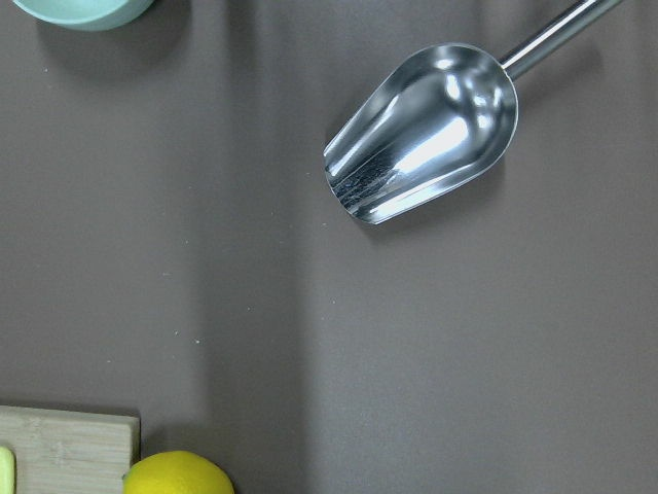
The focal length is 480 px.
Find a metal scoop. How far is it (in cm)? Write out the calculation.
Location: (437, 124)
Edges: (428, 49), (513, 134)
Span in pixels = √((513 − 428)² + (134 − 49)²) = 120 px
Actual span ≈ 8.4 cm
Distance = focal length × actual span ÷ span in pixels = 480 × 8.4 ÷ 120 = 33.6 cm
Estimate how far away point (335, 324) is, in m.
0.384
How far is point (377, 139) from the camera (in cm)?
35.2
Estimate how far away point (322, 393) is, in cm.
38.6
